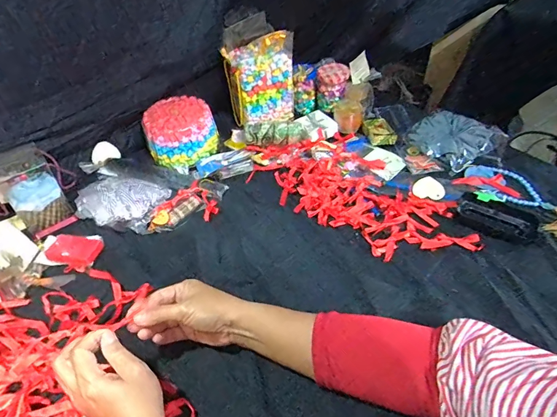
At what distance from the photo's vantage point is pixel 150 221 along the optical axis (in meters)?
0.582

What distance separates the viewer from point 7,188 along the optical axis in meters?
0.551

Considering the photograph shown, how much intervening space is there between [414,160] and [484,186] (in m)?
0.124

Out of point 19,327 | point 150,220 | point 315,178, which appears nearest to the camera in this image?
point 19,327

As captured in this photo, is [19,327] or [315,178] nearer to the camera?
[19,327]

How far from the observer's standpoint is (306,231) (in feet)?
1.855

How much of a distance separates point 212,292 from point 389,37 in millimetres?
1669

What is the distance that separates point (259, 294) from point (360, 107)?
17.62 inches

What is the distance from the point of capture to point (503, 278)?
0.499 meters

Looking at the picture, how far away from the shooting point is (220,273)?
1.720 ft

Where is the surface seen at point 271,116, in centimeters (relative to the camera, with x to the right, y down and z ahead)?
(-1.4, -18.6, 75.2)

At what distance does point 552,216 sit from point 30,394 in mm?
741

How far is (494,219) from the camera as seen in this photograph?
1.877 ft

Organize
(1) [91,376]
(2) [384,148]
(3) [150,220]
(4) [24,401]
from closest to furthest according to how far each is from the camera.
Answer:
(1) [91,376] < (4) [24,401] < (3) [150,220] < (2) [384,148]

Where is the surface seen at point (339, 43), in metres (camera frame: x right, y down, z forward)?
(0.287, -0.772, 1.752)

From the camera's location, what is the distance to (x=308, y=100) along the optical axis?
2.596 feet

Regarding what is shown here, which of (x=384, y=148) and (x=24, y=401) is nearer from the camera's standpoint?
(x=24, y=401)

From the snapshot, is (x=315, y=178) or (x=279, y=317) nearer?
(x=279, y=317)

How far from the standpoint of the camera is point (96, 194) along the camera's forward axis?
1.987 ft

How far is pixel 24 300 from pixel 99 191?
192 mm

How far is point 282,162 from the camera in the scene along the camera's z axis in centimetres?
69.4

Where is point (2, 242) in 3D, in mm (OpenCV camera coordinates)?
(-415, 51, 563)

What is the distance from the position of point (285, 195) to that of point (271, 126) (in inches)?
5.26
